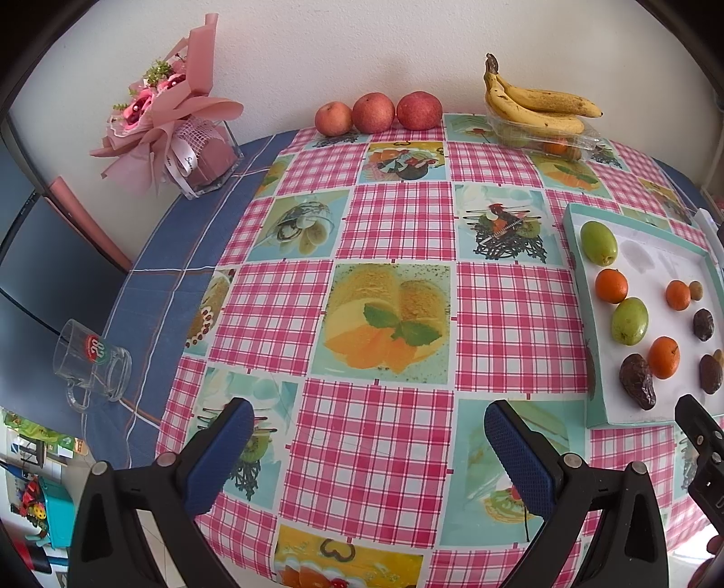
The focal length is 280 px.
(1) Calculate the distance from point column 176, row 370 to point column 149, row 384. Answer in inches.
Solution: approximately 2.2in
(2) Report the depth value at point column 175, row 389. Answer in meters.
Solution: approximately 0.249m
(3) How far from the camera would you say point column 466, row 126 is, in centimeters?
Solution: approximately 37.1cm
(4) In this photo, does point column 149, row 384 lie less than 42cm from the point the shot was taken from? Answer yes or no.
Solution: yes
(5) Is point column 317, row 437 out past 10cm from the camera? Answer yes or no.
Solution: yes
